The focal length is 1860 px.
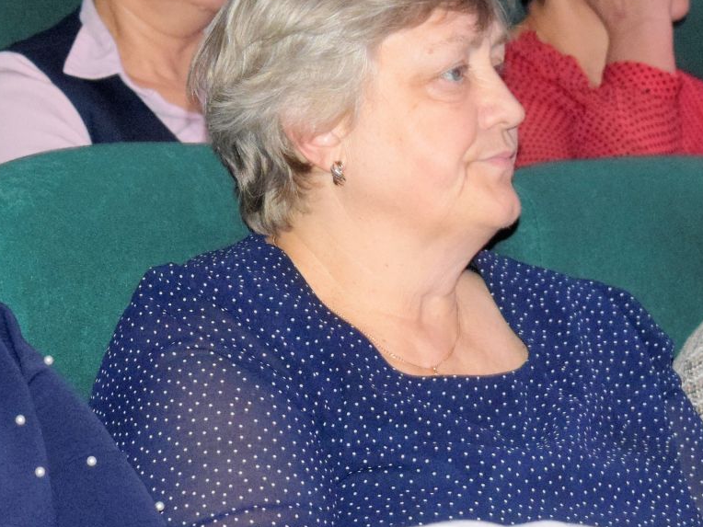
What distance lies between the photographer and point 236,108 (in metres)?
1.87

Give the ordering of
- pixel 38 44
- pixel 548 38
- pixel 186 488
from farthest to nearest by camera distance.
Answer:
1. pixel 548 38
2. pixel 38 44
3. pixel 186 488

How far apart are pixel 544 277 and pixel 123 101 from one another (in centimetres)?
67

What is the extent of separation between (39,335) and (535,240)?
0.62 meters

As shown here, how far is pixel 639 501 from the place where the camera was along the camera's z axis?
1.79 metres

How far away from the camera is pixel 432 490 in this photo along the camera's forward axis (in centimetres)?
168

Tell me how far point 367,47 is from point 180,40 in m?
0.80

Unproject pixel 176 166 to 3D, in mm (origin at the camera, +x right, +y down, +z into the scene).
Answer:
(-183, -102, 1935)

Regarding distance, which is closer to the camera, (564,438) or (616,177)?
(564,438)

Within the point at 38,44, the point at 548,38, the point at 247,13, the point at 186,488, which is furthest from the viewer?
the point at 548,38

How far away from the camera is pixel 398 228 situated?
1.82m

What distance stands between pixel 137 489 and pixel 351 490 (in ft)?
0.75

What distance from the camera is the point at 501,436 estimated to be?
5.77 ft

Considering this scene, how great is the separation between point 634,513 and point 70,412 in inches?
21.7

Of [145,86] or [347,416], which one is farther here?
[145,86]

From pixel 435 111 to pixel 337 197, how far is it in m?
0.13

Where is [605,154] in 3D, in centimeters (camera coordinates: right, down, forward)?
(36, -16, 269)

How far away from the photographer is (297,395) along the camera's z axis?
167 cm

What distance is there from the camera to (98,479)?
1.52 m

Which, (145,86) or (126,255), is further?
(145,86)

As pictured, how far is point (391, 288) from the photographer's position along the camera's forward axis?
1836 millimetres

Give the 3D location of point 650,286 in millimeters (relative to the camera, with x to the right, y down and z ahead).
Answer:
(343, 26, 2196)

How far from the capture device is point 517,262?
2.01 m
